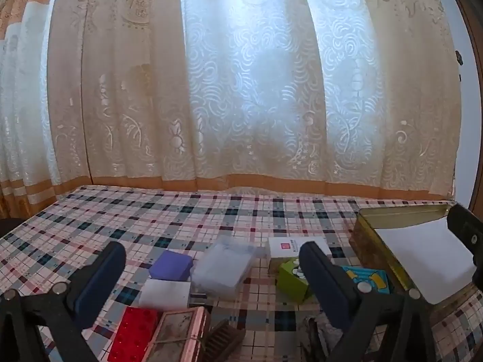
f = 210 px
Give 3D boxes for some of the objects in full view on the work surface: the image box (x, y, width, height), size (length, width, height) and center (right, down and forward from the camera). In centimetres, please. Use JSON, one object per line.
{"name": "clear plastic container", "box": [191, 236, 71, 63], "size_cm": [7.7, 5.2, 2.1], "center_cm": [-1.5, 10.0, 22.5]}

